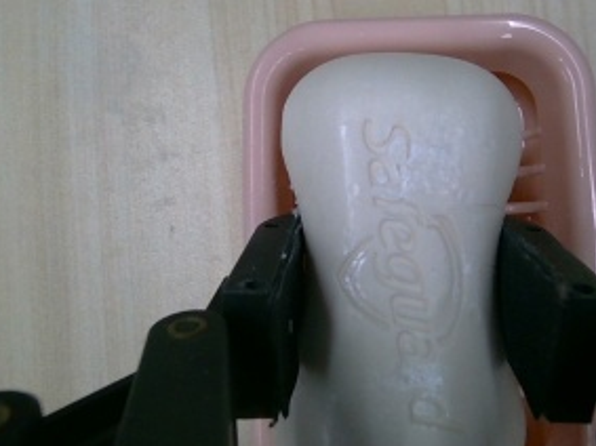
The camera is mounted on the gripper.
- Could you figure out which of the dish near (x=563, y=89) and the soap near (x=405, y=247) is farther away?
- The dish
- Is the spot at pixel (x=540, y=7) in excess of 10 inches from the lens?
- No
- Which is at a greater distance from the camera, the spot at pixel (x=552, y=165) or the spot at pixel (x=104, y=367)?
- The spot at pixel (x=104, y=367)
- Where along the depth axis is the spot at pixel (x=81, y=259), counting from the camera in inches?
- 6.0 inches
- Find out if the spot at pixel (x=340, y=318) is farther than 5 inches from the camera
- No
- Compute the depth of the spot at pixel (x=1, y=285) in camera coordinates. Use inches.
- 6.1 inches
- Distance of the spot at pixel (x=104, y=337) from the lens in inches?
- 5.9 inches
